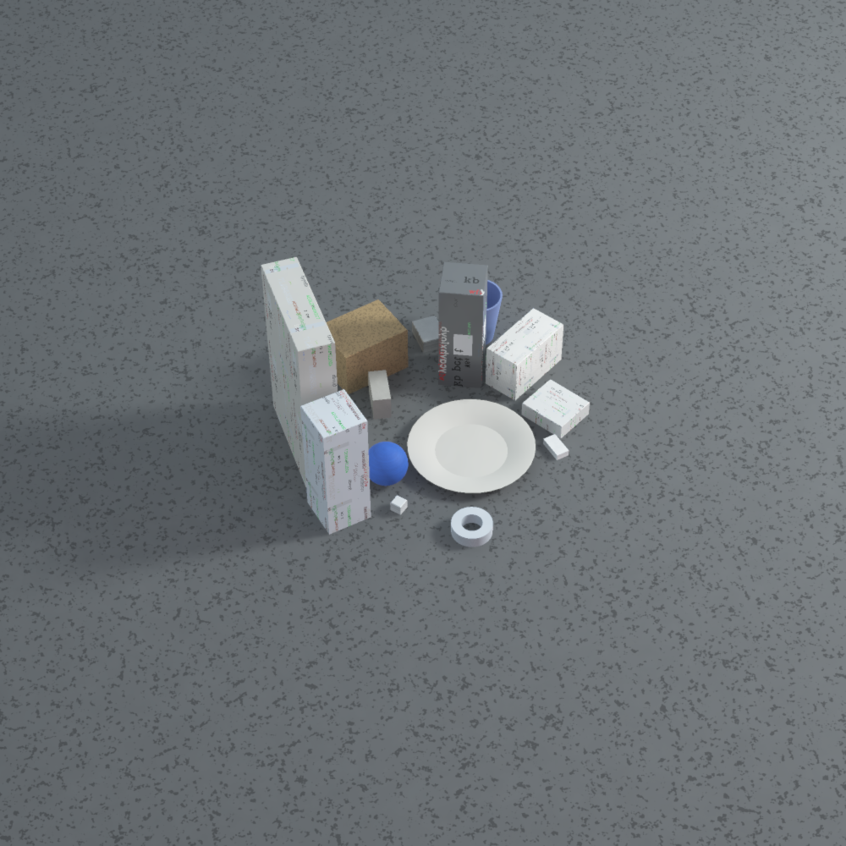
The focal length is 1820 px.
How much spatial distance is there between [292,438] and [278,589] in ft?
0.857

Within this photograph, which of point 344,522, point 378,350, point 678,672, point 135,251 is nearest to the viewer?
point 678,672

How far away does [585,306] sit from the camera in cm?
301.8

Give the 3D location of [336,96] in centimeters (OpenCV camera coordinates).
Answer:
(-16.4, -61.7, 342.4)

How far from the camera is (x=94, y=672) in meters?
2.508

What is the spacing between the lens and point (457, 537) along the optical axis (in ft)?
8.724

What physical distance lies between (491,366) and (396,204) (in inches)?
19.03

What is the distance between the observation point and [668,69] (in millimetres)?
3479

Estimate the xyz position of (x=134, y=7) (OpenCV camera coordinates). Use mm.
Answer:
(-576, -832, 3632)

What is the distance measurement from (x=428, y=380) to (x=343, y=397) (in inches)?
13.44

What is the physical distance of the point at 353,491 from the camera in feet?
8.658

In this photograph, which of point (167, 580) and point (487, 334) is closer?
point (167, 580)

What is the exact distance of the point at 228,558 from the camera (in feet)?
8.683

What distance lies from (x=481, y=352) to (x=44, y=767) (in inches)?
36.37

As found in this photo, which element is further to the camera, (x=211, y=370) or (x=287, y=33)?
(x=287, y=33)

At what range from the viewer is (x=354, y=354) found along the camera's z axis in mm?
2824

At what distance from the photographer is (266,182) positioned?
10.652 feet
